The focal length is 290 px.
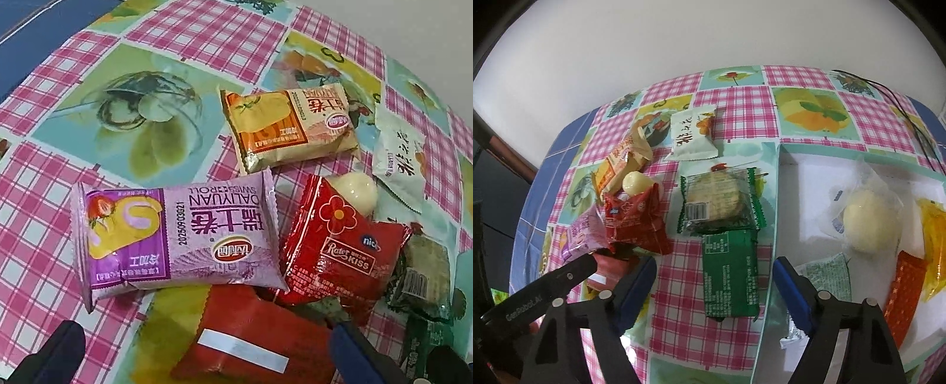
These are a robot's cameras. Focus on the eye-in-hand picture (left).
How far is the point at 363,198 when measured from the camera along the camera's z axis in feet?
0.538

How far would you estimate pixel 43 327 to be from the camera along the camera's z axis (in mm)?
114

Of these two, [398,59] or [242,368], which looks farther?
[398,59]

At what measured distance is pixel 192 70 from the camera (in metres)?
0.219

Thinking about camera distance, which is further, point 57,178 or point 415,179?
point 415,179

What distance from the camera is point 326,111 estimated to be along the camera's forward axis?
0.188 meters

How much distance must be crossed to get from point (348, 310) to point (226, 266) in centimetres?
9.6

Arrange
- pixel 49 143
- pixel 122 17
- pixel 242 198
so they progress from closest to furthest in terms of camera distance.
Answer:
pixel 242 198 < pixel 49 143 < pixel 122 17

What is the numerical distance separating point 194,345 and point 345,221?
0.098 metres

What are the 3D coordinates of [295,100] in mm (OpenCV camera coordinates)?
(40, -63, 189)

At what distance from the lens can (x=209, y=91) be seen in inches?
8.39

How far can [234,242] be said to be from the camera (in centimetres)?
12.9

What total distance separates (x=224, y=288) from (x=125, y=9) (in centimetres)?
28.5

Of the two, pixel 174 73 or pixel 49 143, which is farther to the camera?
pixel 174 73

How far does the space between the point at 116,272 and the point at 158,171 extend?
0.076 meters

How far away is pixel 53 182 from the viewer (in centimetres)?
15.1

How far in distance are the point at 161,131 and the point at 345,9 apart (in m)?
0.322

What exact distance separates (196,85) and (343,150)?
11.9 centimetres

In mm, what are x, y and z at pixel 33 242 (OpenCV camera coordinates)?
(-113, 24, 133)

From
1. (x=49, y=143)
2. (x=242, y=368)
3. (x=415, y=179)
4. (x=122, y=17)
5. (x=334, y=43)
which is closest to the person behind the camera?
(x=242, y=368)

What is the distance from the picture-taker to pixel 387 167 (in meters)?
0.212

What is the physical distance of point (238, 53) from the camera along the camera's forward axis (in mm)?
242

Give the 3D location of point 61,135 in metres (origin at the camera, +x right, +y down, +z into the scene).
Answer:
(-0.113, -0.041, 0.166)
